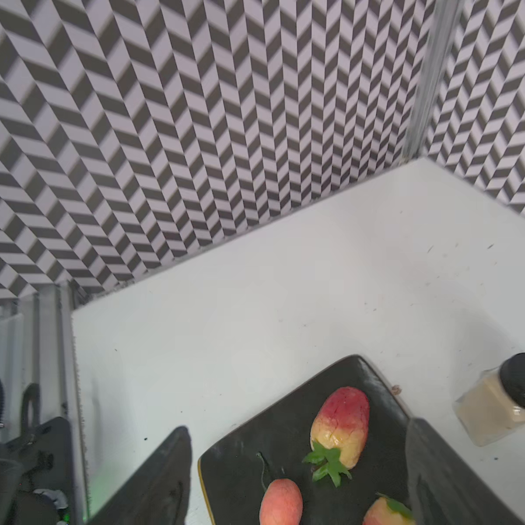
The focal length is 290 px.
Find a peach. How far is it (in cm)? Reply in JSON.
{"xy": [280, 502], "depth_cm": 24.2}
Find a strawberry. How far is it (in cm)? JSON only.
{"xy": [339, 427], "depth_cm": 26.9}
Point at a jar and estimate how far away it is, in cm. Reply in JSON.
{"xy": [512, 399], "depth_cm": 23.0}
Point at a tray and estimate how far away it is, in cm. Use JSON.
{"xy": [239, 445], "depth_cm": 29.7}
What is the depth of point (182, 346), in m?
0.377
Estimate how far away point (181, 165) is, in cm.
44.3
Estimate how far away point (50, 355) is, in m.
0.373
